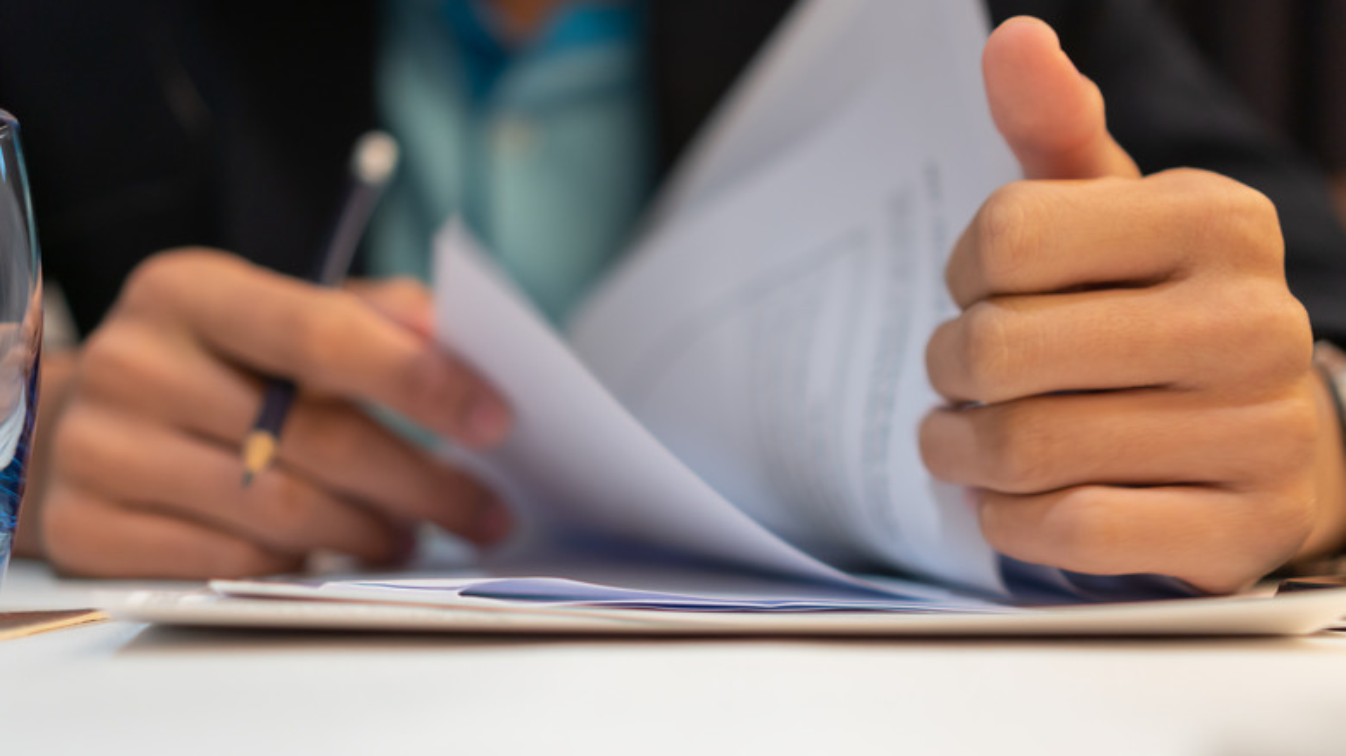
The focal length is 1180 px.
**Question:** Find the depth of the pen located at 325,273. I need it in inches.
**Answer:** Roughly 12 in from the viewpoint.

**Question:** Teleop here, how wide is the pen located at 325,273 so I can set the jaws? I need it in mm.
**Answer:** Around 7 mm, I'd say.

